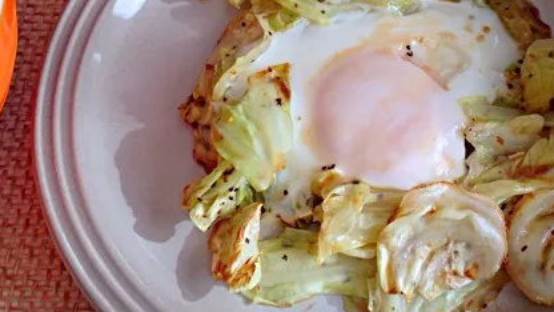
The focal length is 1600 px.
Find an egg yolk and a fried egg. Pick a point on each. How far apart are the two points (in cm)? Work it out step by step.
Egg yolk: at (384, 120), depth ≈ 46.9 cm
Fried egg: at (388, 91), depth ≈ 47.3 cm
Offset in the image plane ≈ 0.8 cm
Depth offset = 47.3 − 46.9 = 0.4 cm
Total distance = √(offset in the image plane² + depth offset²) = √(0.8² + 0.4²) = 0.9 cm
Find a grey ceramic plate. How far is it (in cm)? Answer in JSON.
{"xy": [152, 162], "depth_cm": 48.2}
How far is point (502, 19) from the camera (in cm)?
49.9
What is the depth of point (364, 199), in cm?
45.6
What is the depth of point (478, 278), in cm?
45.1
